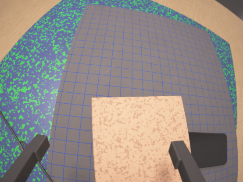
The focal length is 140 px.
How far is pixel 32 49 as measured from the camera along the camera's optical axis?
0.836 feet

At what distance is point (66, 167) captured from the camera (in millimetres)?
181

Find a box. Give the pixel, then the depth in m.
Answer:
(136, 145), 0.146 m

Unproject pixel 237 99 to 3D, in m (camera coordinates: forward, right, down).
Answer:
(1.479, 1.589, 0.104)

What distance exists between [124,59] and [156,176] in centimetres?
21.6

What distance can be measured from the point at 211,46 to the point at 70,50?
393 mm

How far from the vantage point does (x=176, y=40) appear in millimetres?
331

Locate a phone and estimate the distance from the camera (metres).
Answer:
[208,149], 0.218 metres

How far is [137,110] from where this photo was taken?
16.3 centimetres

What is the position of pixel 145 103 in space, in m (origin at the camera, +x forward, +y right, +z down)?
(0.168, 0.029, 0.015)

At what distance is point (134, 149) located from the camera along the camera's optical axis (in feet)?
0.47

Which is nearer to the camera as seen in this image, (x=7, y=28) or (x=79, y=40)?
(x=79, y=40)

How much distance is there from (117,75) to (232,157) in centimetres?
31.6

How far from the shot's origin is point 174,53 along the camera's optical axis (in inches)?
12.12

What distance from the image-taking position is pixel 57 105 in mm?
218

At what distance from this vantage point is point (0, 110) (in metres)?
0.19

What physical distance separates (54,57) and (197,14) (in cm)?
284.0
